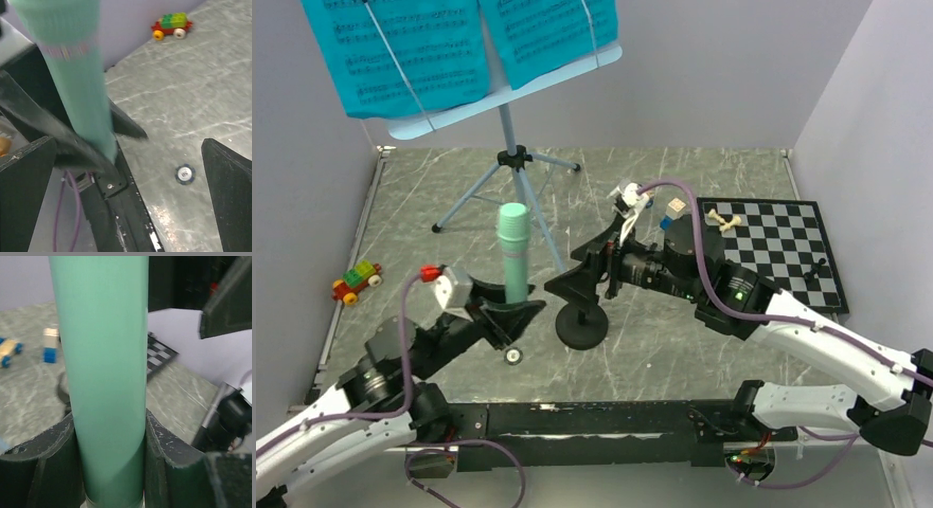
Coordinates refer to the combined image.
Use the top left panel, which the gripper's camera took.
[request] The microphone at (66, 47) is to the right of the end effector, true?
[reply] No.
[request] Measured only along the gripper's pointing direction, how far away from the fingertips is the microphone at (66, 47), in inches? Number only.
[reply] 1.2
